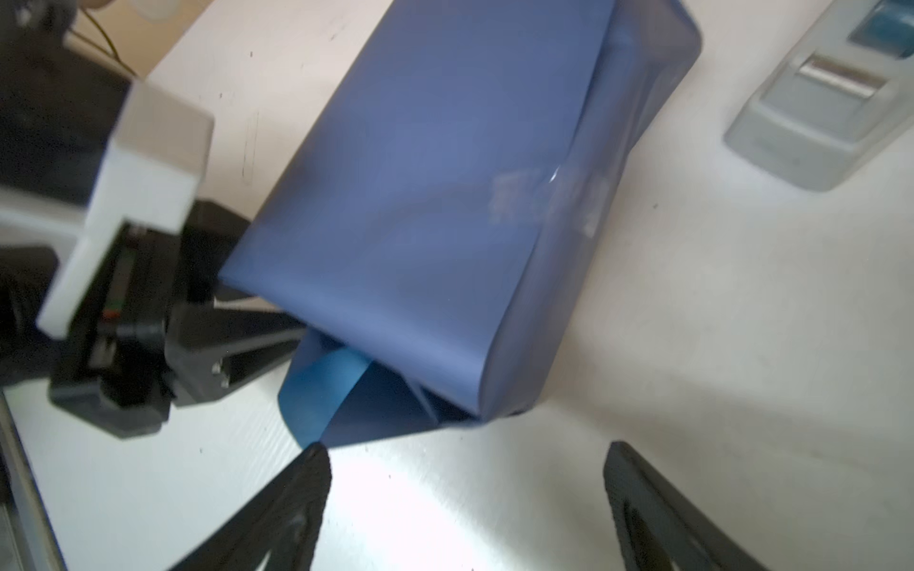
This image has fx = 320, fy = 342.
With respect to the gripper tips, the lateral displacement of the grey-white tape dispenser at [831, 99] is one hundred forty-six millimetres right.
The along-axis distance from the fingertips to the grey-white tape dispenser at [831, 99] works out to eighty-three millimetres.
